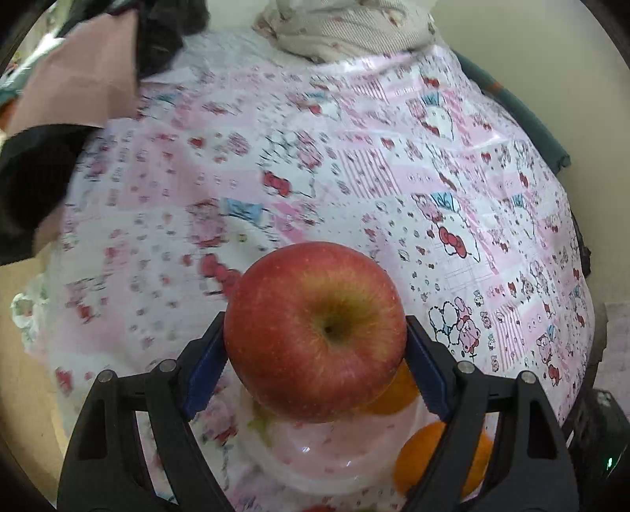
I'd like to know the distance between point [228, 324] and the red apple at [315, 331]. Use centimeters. About 3.3 cm.
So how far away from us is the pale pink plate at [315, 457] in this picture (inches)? About 6.8 in.
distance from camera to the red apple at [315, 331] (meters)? About 0.084 m.
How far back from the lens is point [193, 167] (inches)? About 11.1 in.
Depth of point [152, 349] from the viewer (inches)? About 7.1 in.
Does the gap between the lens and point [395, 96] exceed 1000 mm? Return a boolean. False
